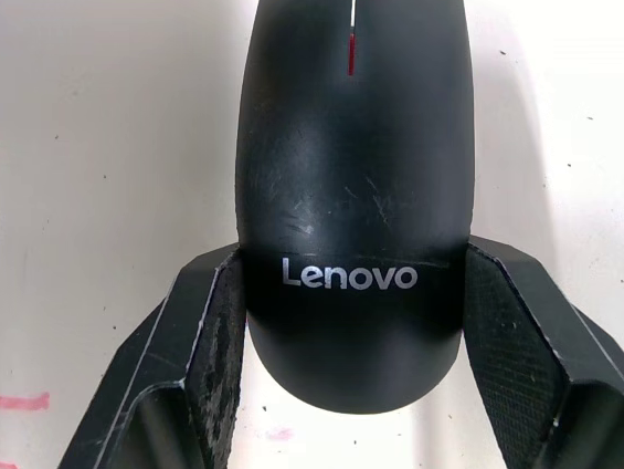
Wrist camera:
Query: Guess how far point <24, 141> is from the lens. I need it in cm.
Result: Around 14.2 cm
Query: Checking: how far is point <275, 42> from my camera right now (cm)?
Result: Around 8.9 cm
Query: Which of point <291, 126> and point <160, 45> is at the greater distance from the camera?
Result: Point <160, 45>
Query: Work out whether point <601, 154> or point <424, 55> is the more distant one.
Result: Point <601, 154>
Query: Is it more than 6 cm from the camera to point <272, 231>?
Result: Yes
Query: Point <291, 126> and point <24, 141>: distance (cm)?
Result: Around 11.1 cm
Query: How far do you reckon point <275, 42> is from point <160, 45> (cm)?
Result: Around 7.3 cm
